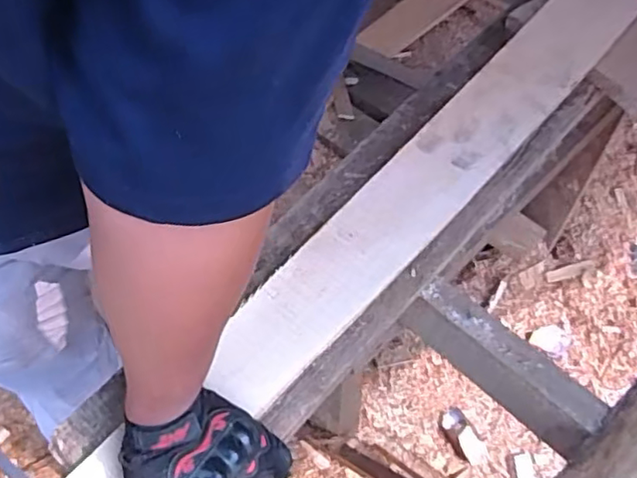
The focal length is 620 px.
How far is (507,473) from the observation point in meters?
1.32

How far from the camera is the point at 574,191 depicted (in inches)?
52.15

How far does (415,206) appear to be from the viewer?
63.6 cm

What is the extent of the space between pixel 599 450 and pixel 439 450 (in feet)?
2.50

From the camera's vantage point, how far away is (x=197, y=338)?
0.37m

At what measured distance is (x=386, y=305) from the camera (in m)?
0.59

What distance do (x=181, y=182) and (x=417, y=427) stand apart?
3.573 feet

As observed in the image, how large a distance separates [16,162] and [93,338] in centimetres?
50.9

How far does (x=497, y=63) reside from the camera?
2.399ft

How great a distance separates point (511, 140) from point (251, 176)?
473 mm

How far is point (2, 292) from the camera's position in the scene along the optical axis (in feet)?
1.90

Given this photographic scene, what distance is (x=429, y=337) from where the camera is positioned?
0.67m

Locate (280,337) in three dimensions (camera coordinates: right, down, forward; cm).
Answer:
(-3.9, 9.2, 55.8)

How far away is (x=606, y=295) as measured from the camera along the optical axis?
1.42 metres

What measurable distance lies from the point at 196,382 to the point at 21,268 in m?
0.25

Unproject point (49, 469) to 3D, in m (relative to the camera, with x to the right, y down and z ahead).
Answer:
(-0.502, 0.428, 1.051)

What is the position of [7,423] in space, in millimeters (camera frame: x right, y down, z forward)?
(-620, 367, 1118)
